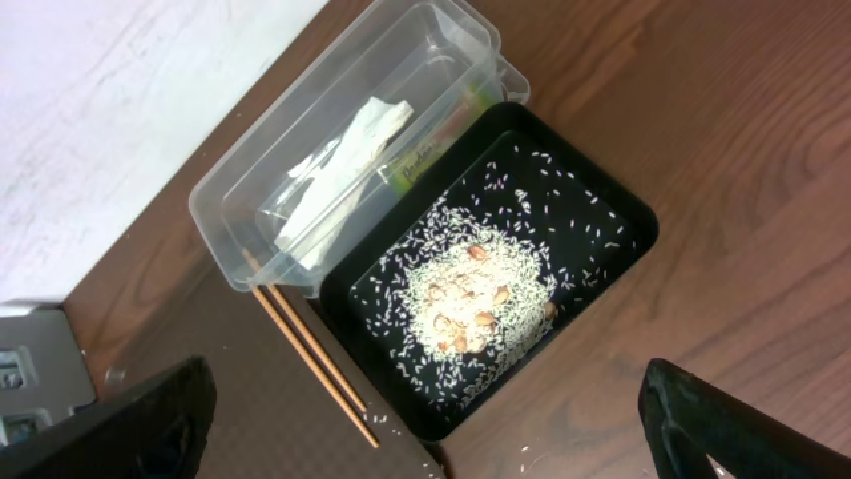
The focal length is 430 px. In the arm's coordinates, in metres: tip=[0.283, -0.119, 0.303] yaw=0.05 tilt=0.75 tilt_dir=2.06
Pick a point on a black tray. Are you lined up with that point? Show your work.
Black tray: at (592, 205)
Where the gripper would land if lowered straight down: (553, 354)
Offset right in the image: about 0.043 m
Offset up in the image: about 0.130 m
Image right, in the arm's axes = (cos(yaw), sin(yaw)) = (cos(0.05), sin(0.05)) = (0.999, 0.050)
Image up, in the arm's axes = (-sin(yaw), cos(yaw)) = (-0.050, 0.999)
Move = offset right * image right + offset up * image up = 0.043 * (0.999, 0.050) + 0.130 * (-0.050, 0.999) = (0.036, 0.132) m
New position = tip + move = (0.283, -0.119) + (0.036, 0.132) = (0.319, 0.013) m
Length of the move = sqrt(0.036^2 + 0.132^2) = 0.137 m
Lined up (within 0.02 m)? 0.137 >= 0.02, so no
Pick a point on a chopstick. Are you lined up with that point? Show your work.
Chopstick: at (317, 370)
Where the gripper would land if lowered straight down: (553, 354)
Offset right in the image: about -0.238 m
Offset up in the image: about -0.019 m
Image right, in the arm's axes = (cos(yaw), sin(yaw)) = (cos(0.05), sin(0.05)) = (0.999, 0.050)
Image up, in the arm's axes = (-sin(yaw), cos(yaw)) = (-0.050, 0.999)
Move = offset right * image right + offset up * image up = -0.238 * (0.999, 0.050) + (-0.019) * (-0.050, 0.999) = (-0.237, -0.031) m
New position = tip + move = (0.283, -0.119) + (-0.237, -0.031) = (0.046, -0.150) m
Length of the move = sqrt((-0.237)^2 + (-0.031)^2) = 0.239 m
Lined up (within 0.02 m)? 0.239 >= 0.02, so no
